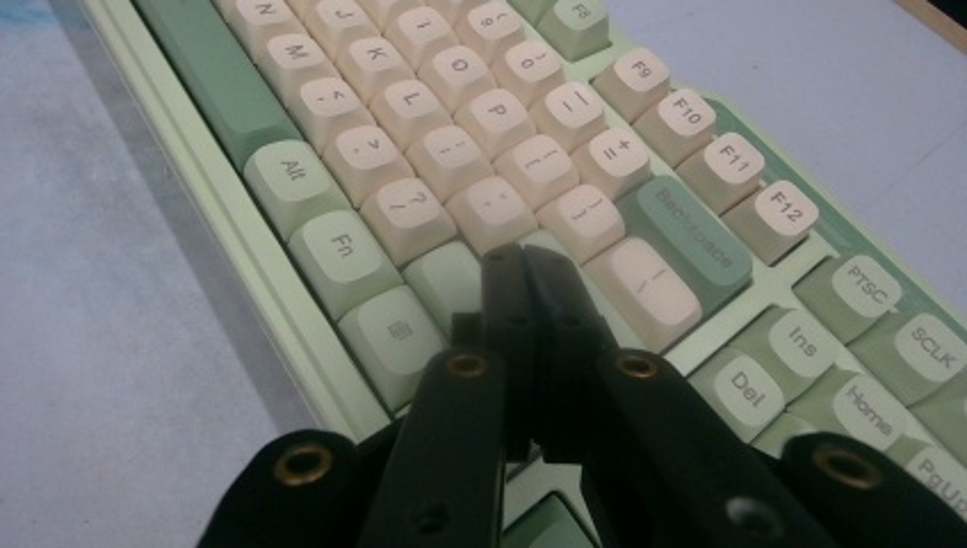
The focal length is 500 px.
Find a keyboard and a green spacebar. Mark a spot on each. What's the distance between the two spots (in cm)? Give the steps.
Keyboard: at (393, 133), depth: about 13.0 cm
Green spacebar: at (247, 117), depth: about 12.1 cm
Difference in the image plane: about 3.4 cm
Depth difference = 13.0 - 12.1 = 0.9 cm
Distance = sqrt(difference in the image plane^2 + depth difference^2) = sqrt(3.4^2 + 0.9^2) = 3.5 cm
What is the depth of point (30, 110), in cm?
14.1
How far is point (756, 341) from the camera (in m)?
0.116
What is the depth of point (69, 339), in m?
0.114
